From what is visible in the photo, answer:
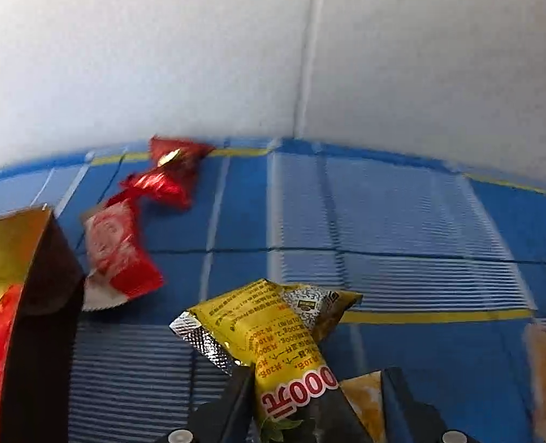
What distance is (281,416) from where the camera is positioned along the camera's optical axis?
0.300 ft

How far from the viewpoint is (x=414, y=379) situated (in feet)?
0.46

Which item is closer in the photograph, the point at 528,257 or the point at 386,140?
the point at 528,257

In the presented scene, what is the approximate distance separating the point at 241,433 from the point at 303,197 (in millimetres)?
176

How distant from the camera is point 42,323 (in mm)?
129

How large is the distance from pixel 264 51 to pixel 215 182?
0.434 feet

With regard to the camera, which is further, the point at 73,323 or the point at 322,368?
the point at 73,323

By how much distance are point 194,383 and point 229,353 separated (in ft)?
0.13

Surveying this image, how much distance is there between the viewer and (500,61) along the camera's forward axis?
0.26 m

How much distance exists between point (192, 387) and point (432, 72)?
33.2cm

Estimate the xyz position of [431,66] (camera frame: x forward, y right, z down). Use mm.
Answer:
(278, 146, -162)

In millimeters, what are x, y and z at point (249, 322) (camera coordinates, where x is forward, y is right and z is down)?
(115, -9, 36)

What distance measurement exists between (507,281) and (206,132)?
297 millimetres

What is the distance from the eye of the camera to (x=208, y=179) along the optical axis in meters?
0.25

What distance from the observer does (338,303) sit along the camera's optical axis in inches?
5.17

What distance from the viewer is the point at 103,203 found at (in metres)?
0.21

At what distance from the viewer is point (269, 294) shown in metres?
0.12

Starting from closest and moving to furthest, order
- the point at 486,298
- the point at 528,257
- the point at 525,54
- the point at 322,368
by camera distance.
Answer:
the point at 322,368
the point at 486,298
the point at 528,257
the point at 525,54

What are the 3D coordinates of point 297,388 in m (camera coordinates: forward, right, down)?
(0.096, 0.007, 0.053)

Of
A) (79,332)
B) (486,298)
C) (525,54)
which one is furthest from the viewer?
(525,54)

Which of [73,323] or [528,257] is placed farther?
[528,257]

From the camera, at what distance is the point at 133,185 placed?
217 mm

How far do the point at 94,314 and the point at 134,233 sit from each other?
5.4cm
